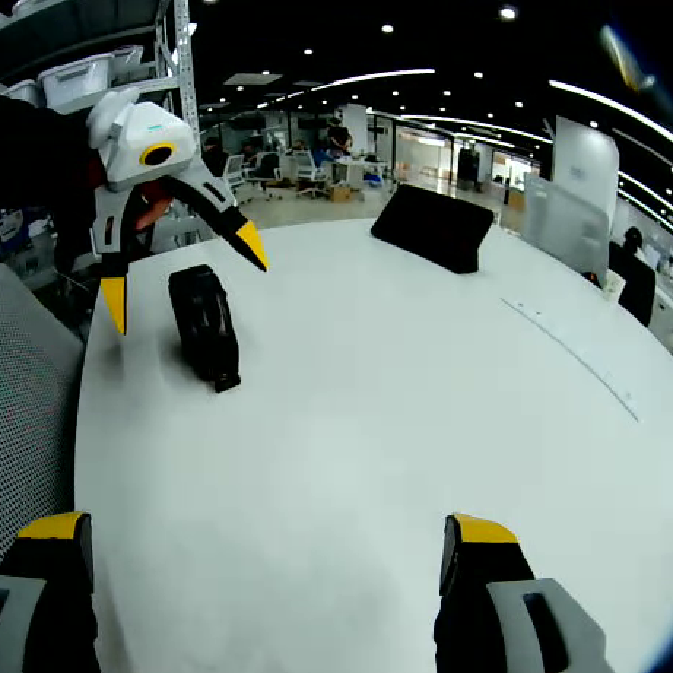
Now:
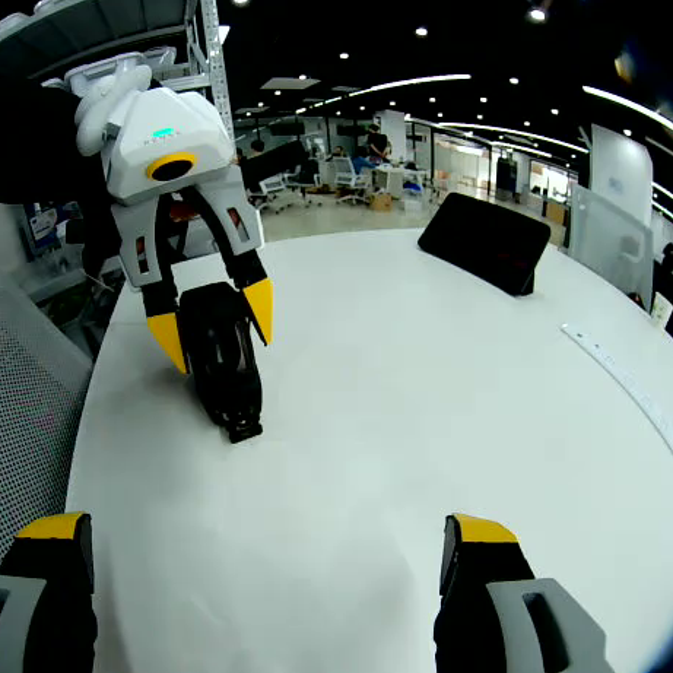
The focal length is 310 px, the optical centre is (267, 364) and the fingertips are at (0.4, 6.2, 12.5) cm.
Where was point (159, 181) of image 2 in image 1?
[150, 166]
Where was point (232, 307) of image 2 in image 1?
[213, 282]
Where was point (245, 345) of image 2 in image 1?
[225, 313]
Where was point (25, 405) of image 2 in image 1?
[26, 389]
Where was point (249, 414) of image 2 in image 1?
[230, 374]
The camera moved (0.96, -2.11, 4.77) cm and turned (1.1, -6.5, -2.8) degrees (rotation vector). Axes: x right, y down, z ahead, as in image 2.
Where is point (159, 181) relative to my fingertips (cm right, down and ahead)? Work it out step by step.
In image 1: (150, 166)
Lens distortion: large, but it has little effect on this depth
With the camera's turn undone = (150, 166) rotated by (-1.1, 6.5, 2.8) degrees = (199, 176)
Disparity in x = 199 - 159 = 40 px
Pixels from centre = 199 - 267 = -68 px
Depth = (focal length · move right - pixels from centre · move ahead) / disparity = (310 · 0.96 - (-68) · 4.77) / 40 = (297.6 - (-324.36)) / 40 = 621.96 / 40 = 15.5 cm
Right of the camera ≈ -6.5 cm
Down from the camera ≈ -11.0 cm
From the fingertips = (right, down, depth) - fingertips = (-6.5, -11.0, 15.5) - (0.4, 6.2, 12.5) = (-6.9, -17.2, 3.0) cm
If I closed now, would that point be between the fingertips? no
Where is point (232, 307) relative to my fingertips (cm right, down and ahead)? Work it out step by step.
In image 1: (213, 282)
Lens distortion: too large to triangulate
Depth ≈ 20.3 cm
Right of the camera = (x - centre x) · depth / focal length = (232 - 267) · 20.3 / 310 = -2.3 cm
Down from the camera = (y - centre y) · depth / focal length = (307 - 364) · 20.3 / 310 = -3.7 cm
From the fingertips = (right, down, depth) - fingertips = (-2.3, -3.7, 20.3) - (0.4, 6.2, 12.5) = (-2.7, -9.9, 7.8) cm
If I closed now, would that point be between the fingertips? no
